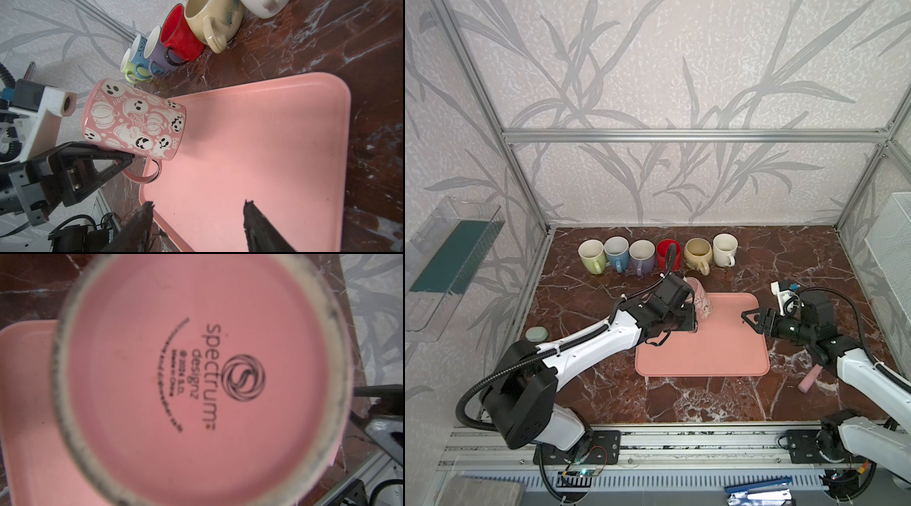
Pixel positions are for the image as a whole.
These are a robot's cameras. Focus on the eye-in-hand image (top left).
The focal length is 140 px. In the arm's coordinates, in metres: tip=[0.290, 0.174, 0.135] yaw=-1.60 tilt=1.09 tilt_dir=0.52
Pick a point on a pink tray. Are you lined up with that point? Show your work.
Pink tray: pixel (283, 141)
Spot straight below the gripper: (267, 200)
Error right in the picture ≈ 0.031 m
Error up in the picture ≈ 0.063 m
Picture right, in the arm's axes = (cos(yaw), sin(yaw)) = (cos(-1.60), sin(-1.60)) = (-0.029, -1.000)
Picture up, in the arm's axes = (-sin(yaw), cos(yaw)) = (1.000, -0.029)
Move = error right · picture right + error up · picture up = 0.031 · (-0.029, -1.000) + 0.063 · (1.000, -0.029) = (0.062, -0.033) m
Goal = tip + move = (0.290, 0.174) + (0.062, -0.033) = (0.352, 0.141) m
Length of the move = √(0.062² + (-0.033)²) = 0.070 m
Lined up (within 0.02 m)? 0.070 ≥ 0.02, so no
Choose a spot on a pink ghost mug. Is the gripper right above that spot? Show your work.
Pink ghost mug: pixel (132, 122)
Spot straight below the gripper: (267, 200)
Error right in the picture ≈ -0.088 m
Error up in the picture ≈ 0.079 m
Picture right, in the arm's axes = (cos(yaw), sin(yaw)) = (cos(-1.60), sin(-1.60)) = (-0.029, -1.000)
Picture up, in the arm's axes = (-sin(yaw), cos(yaw)) = (1.000, -0.029)
Move = error right · picture right + error up · picture up = -0.088 · (-0.029, -1.000) + 0.079 · (1.000, -0.029) = (0.082, 0.086) m
Goal = tip + move = (0.290, 0.174) + (0.082, 0.086) = (0.372, 0.260) m
Length of the move = √(0.082² + 0.086²) = 0.119 m
Lined up (within 0.02 m)? 0.119 ≥ 0.02, so no
